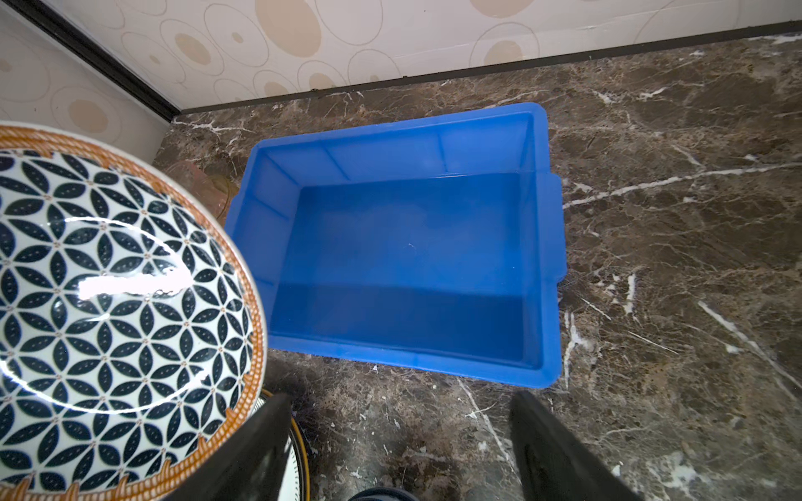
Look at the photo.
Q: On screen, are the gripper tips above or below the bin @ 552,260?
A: Below.
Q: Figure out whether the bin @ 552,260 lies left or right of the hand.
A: Right.
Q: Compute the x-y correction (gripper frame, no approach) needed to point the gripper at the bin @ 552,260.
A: 12.3 centimetres right; 2.2 centimetres down.
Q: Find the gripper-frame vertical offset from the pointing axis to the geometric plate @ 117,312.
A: 2.2 centimetres down.
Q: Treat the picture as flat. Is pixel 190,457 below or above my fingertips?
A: Below.
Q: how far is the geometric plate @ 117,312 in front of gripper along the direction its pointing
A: Approx. 7.6 centimetres.
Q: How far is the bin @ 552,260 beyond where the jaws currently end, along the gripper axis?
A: Approx. 13.5 centimetres.
